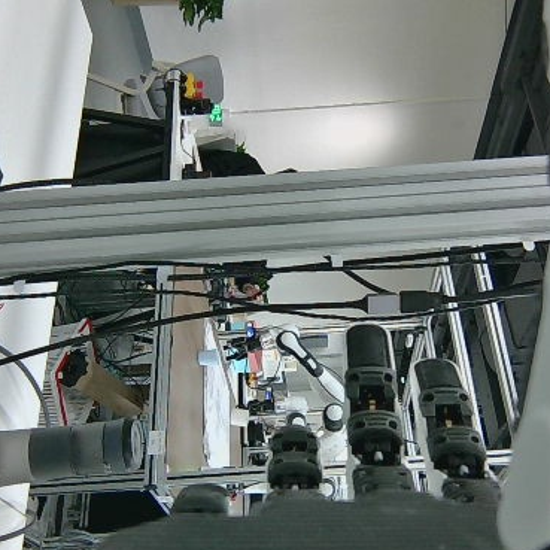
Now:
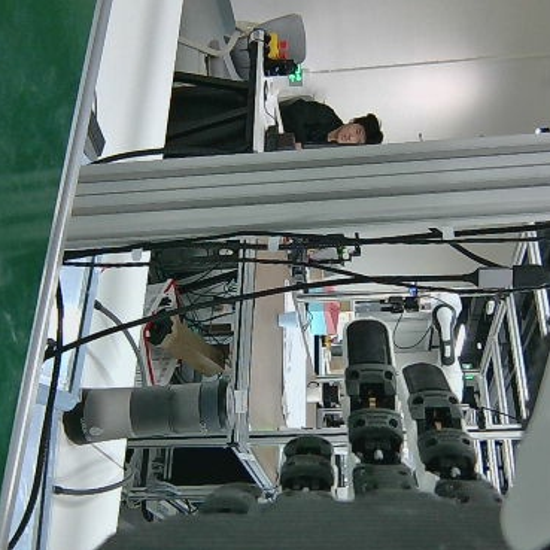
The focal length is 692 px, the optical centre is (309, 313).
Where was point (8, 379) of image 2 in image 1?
out of view
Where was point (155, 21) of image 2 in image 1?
[63, 57]
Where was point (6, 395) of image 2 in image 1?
out of view
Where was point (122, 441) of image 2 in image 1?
[24, 487]
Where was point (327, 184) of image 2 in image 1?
[215, 213]
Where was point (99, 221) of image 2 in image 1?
out of view
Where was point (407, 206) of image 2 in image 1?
[295, 234]
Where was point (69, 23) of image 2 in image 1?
out of view
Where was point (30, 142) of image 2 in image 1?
out of view
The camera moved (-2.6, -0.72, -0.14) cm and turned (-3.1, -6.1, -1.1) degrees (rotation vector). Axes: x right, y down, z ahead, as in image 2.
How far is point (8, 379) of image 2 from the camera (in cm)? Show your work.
Match in image 1: out of view, so can't triangulate
Estimated depth ≈ 29.3 cm
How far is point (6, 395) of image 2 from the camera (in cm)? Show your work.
Match in image 1: out of view, so can't triangulate
Estimated depth ≈ 29.1 cm
